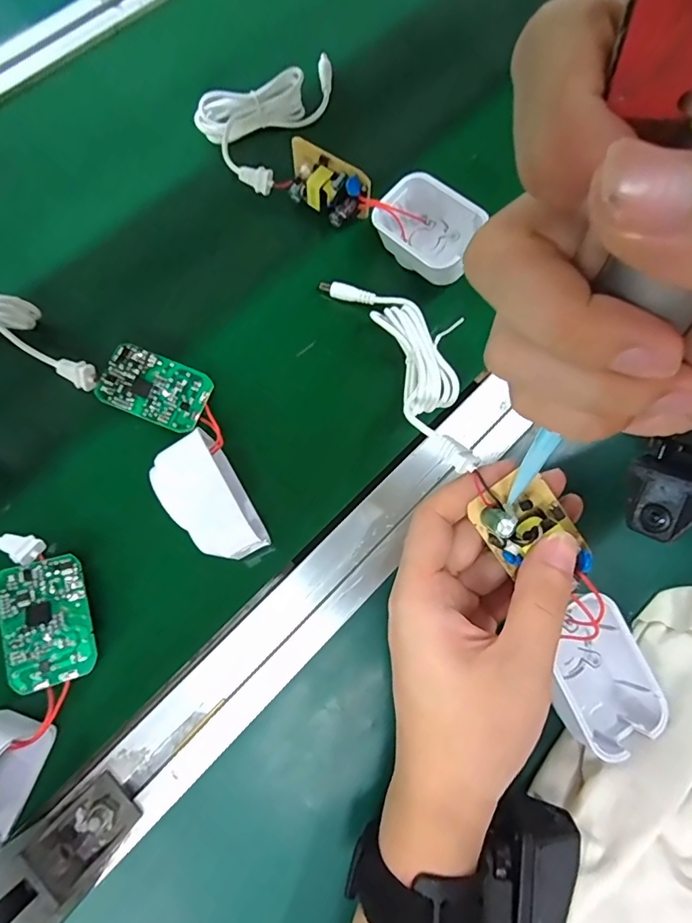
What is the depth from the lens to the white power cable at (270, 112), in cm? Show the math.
Opposite edges: (325, 53), (240, 181)
Actual size across the view: about 11.2 cm
Size in pixels = sqrt((325 - 240)^2 + (181 - 53)^2) = 154 px
Focal length: about 480 px
Distance = focal length * actual size / size in pixels = 480 * 11.2 / 154 = 34.9 cm
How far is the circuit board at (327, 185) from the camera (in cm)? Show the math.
Opposite edges: (293, 137), (366, 218)
Actual size across the view: about 7.3 cm
Size in pixels = sqrt((366 - 293)^2 + (218 - 137)^2) = 109 px
Distance = focal length * actual size / size in pixels = 480 * 7.3 / 109 = 32.1 cm
